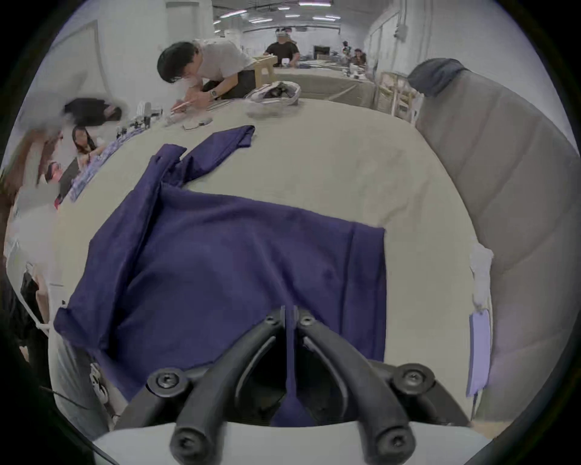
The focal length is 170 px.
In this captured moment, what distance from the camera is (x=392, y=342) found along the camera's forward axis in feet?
0.579

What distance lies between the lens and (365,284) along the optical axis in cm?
21.9

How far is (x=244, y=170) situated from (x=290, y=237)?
0.199m

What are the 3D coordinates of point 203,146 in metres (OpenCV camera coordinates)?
(-0.231, -0.229, 0.384)

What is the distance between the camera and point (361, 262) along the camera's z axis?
23.3 centimetres

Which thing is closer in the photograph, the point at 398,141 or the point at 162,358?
the point at 162,358

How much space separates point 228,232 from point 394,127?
0.746 m

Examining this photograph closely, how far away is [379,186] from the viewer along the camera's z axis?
328 millimetres

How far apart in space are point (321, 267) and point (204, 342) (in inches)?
7.19

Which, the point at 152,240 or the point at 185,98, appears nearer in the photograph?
the point at 152,240

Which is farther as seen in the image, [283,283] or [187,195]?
[187,195]

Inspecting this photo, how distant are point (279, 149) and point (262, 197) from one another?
17.4 centimetres

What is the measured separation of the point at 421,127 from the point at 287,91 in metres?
0.624

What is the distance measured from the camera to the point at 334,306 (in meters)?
0.204

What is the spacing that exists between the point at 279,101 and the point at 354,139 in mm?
294

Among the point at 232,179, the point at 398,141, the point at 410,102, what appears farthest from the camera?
the point at 410,102

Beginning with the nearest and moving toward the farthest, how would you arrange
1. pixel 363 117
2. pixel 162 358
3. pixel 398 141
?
pixel 162 358
pixel 398 141
pixel 363 117

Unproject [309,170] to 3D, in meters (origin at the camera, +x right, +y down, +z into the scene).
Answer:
(0.039, -0.132, 0.348)

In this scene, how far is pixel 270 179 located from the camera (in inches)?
13.13

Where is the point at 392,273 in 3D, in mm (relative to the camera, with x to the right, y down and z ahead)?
(157, 61, 230)

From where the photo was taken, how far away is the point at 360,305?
20.4 cm

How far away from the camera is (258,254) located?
0.785 feet

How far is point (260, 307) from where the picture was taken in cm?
19.2
